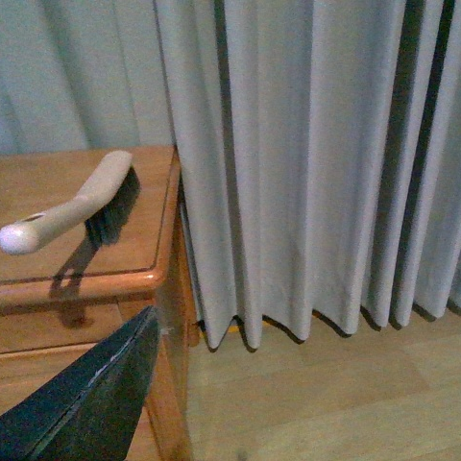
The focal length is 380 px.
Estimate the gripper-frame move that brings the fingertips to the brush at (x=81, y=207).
8.3 in left / 3.8 in down / 10.5 in forward
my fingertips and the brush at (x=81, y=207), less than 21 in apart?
yes
